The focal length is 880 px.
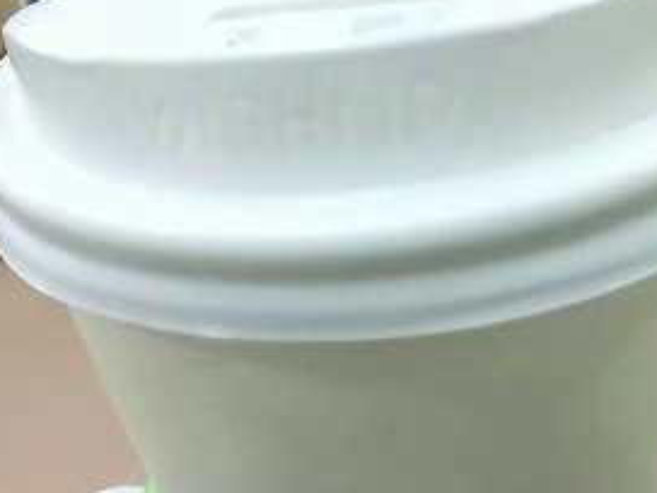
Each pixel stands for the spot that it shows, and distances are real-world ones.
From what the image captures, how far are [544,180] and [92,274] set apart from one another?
35 millimetres

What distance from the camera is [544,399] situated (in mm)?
71

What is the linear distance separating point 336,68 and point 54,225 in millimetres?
26

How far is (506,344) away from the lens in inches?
2.62

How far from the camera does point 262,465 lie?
0.078m

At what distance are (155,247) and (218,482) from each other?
31 mm

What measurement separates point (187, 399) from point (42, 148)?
25mm

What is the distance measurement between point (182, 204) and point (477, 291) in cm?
2.2

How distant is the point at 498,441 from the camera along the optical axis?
0.073 m

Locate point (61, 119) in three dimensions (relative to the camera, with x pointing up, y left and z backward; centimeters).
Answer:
(1.0, 2.2, -6.8)

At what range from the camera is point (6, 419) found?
1.141 ft

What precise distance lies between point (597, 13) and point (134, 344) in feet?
0.153

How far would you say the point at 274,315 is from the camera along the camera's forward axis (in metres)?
0.061

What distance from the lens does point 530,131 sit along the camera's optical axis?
0.194ft

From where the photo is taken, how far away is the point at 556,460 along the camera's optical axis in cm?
7.7

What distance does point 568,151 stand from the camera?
0.060 m

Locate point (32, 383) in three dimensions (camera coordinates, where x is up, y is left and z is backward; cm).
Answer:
(-6.0, 12.8, -36.5)

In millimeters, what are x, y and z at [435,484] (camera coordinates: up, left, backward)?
(-21, -9, -76)
